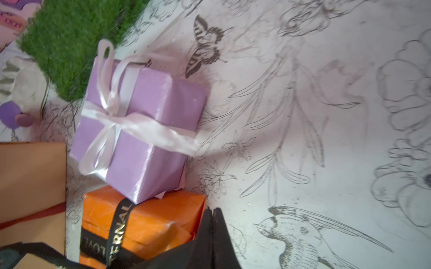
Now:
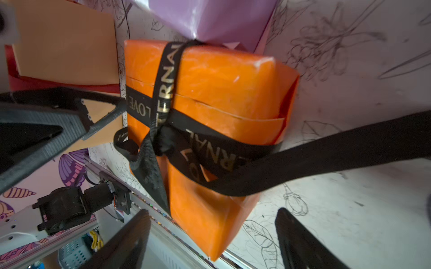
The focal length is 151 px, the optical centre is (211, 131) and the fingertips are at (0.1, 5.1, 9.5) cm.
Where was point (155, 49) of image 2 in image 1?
[110, 206]
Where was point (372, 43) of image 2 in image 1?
[232, 180]
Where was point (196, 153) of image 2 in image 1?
out of view
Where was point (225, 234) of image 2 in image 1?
out of view
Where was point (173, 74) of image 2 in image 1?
[123, 229]
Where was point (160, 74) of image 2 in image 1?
[114, 227]
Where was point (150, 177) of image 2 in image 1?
out of view
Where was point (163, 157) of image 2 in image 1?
out of view
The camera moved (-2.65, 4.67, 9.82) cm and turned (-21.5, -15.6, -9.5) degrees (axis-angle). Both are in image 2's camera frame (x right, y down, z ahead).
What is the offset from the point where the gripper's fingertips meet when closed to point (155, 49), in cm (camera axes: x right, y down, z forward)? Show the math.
Match in image 1: (110, 206)
Lens distortion: small, but non-square pixels can throw off triangulation
Depth ~ 10.8 cm
Right of the camera ~ -4.0 cm
Down from the camera ~ -5.5 cm
From the fingertips = (right, down, depth) - fingertips = (-4.0, -5.5, 10.8) - (0.1, 5.1, 9.5) = (-4.1, -10.6, 1.3) cm
Is that point where the fingertips would close? no
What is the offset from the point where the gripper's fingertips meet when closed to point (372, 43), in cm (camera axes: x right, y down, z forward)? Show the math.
Match in image 1: (232, 180)
Lens distortion: small
Corrected for the turn = (232, 180) rotated by (21.5, 15.6, 9.5) degrees = (270, 129)
Shift in x = 270 - 372 = -102 px
Pixels from centre = 270 - 211 = 59 px
Depth = (focal length * move right - pixels from centre * move ahead) / shift = (151 * (-2.65) - 59 * 9.82) / (-102) = (-400.15 - 579.38) / (-102) = -979.53 / (-102) = 9.6 cm
Right of the camera ~ 10.3 cm
Down from the camera ~ -5.2 cm
From the fingertips = (right, down, depth) - fingertips = (10.3, -5.2, 9.6) - (0.1, 5.1, 9.5) = (10.2, -10.3, 0.1) cm
Is that point where the fingertips would close? no
